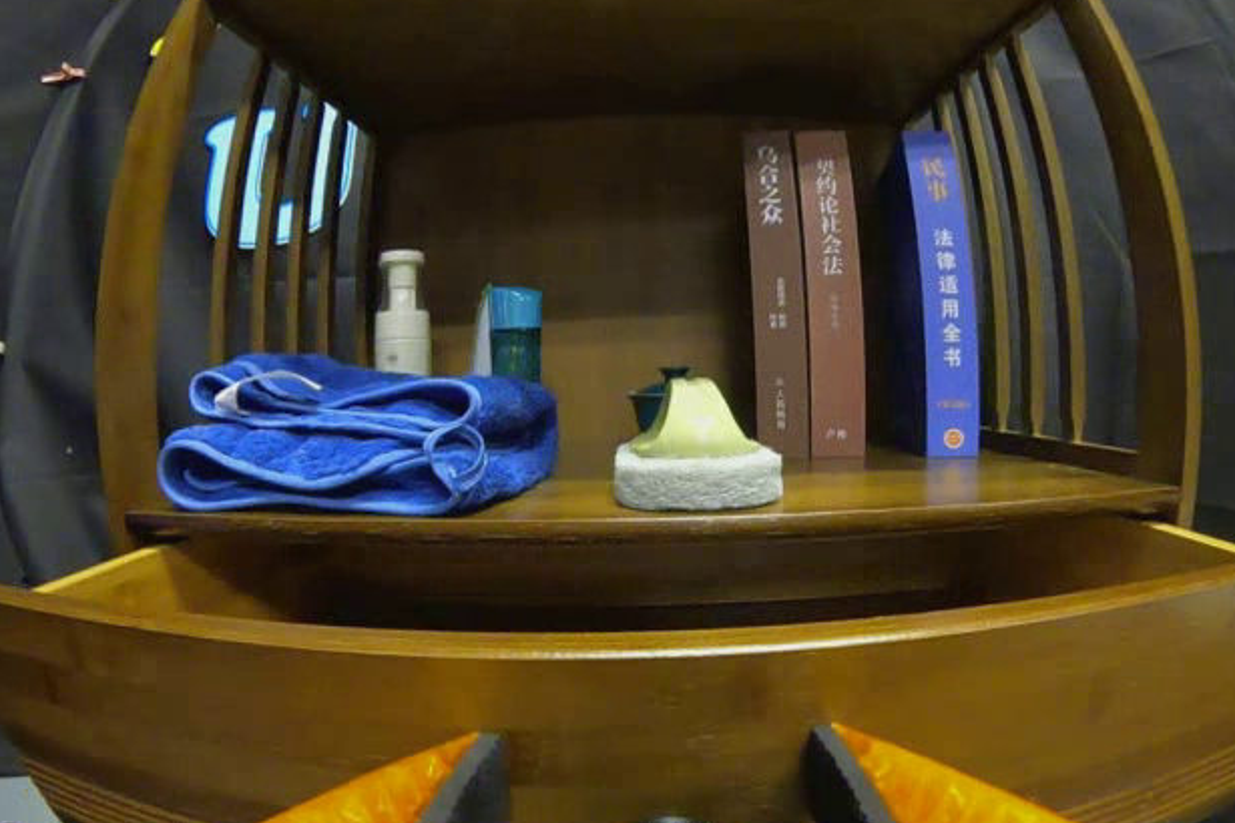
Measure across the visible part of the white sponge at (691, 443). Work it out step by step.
True size ≈ 6.1 cm
Opposite edges: (623, 443), (762, 443)
Size in the image = 762 - 623 = 139 px
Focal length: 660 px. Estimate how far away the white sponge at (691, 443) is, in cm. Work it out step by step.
Depth = focal length * true size / size in the image = 660 * 6.1 / 139 = 29.0 cm
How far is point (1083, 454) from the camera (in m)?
0.336
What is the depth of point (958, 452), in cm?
41.1
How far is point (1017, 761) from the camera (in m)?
0.141
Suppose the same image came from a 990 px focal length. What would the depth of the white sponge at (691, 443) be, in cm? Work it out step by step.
Depth = focal length * true size / size in the image = 990 * 6.1 / 139 = 43.4 cm
